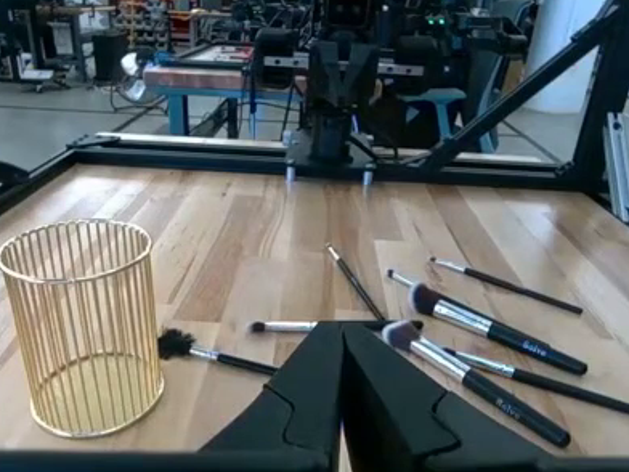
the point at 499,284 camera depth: 47 cm
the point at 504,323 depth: 42 cm
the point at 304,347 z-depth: 9 cm
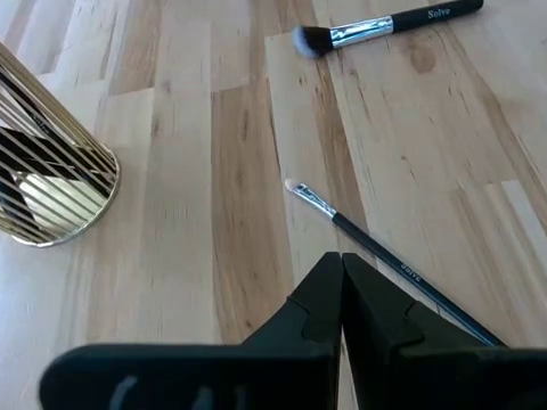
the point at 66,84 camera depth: 31 cm
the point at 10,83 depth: 19 cm
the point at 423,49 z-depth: 25 cm
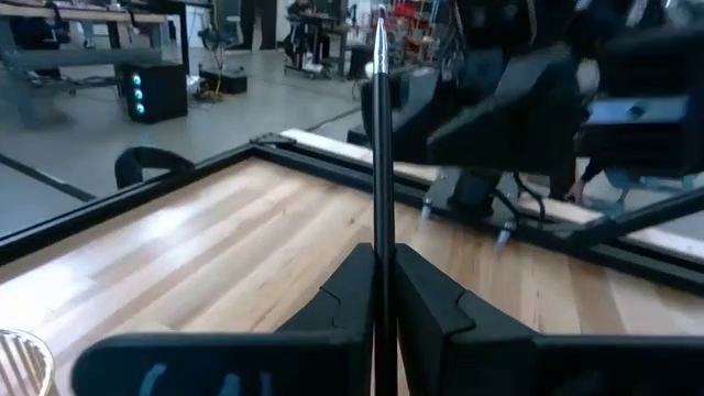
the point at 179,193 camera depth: 47 cm
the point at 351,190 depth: 54 cm
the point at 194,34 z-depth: 369 cm
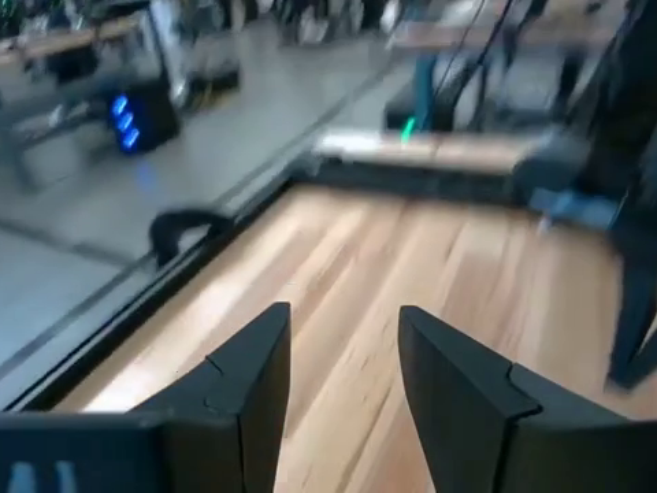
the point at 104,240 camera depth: 210 cm
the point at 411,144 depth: 62 cm
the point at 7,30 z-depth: 264 cm
